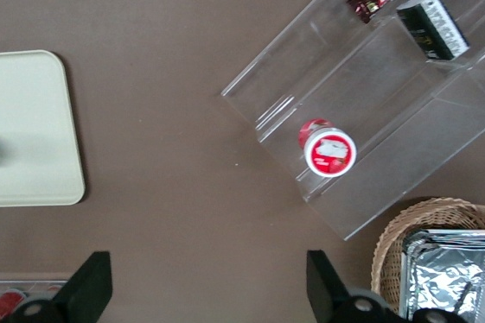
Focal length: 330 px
The real width of the lid at (329, 150) is roughly 6 cm.
The estimated depth of the lid at (329, 150) from the camera is 36 cm.
